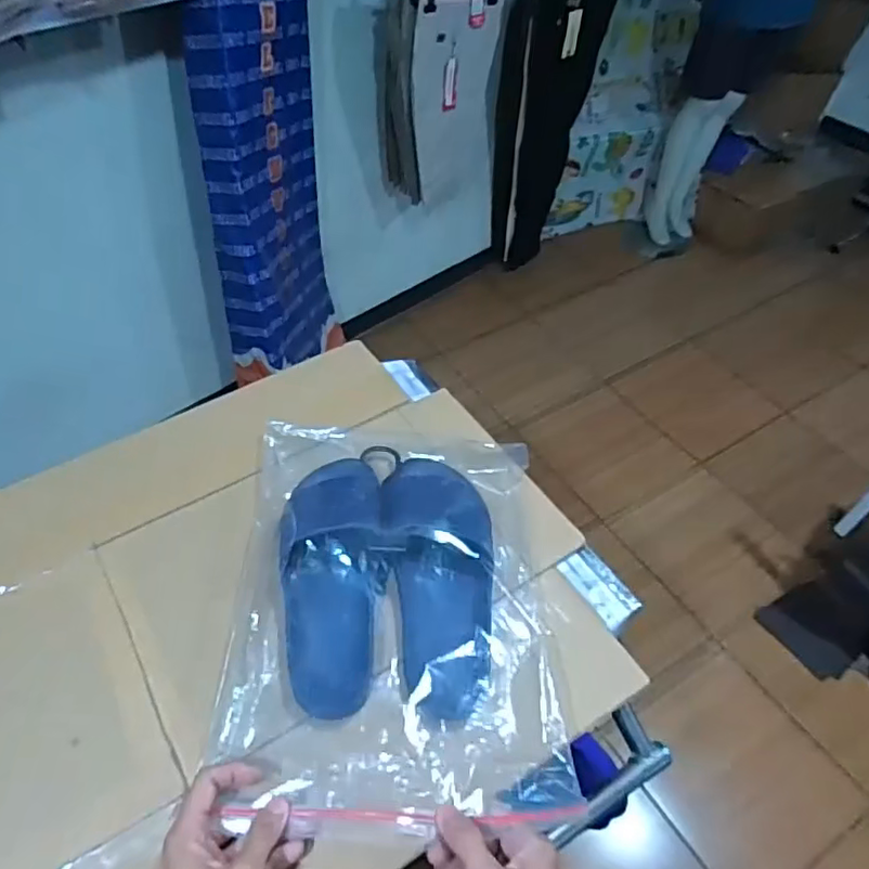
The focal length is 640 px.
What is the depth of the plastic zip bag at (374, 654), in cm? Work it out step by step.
Edge pixels: (397, 433), (397, 833)
True span ≈ 36.5 cm
Apparent span = 833 − 433 = 400 px
Distance = focal length × true span / apparent span = 640 × 36.5 / 400 = 58.4 cm
